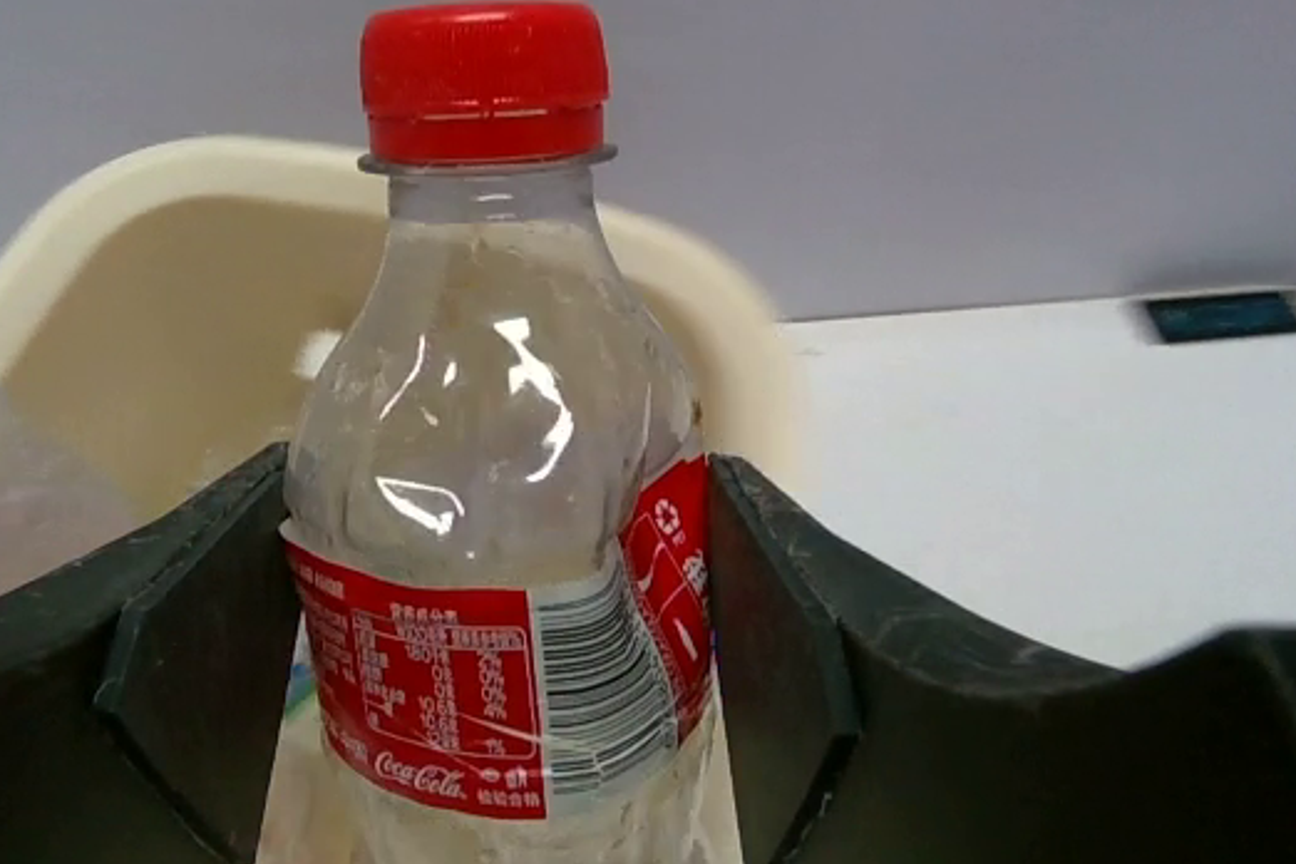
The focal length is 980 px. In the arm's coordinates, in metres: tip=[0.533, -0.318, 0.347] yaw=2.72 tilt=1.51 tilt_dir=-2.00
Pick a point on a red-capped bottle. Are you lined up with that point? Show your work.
Red-capped bottle: pixel (500, 465)
Where the gripper would land if lowered straight down: (509, 471)
Error right in the picture ≈ -0.002 m
Error up in the picture ≈ -0.021 m
Picture right, in the arm's axes = (cos(yaw), sin(yaw)) = (cos(2.72), sin(2.72)) = (-0.912, 0.409)
Picture up, in the arm's axes = (-sin(yaw), cos(yaw)) = (-0.409, -0.912)
Move = error right × picture right + error up × picture up = -0.002 × (-0.912, 0.409) + (-0.021) × (-0.409, -0.912) = (0.010, 0.018) m
Goal = tip + move = (0.533, -0.318) + (0.010, 0.018) = (0.543, -0.300) m
Distance to move = √(0.010² + 0.018²) = 0.021 m
Lined up (within 0.02 m)? 0.021 ≥ 0.02, so no
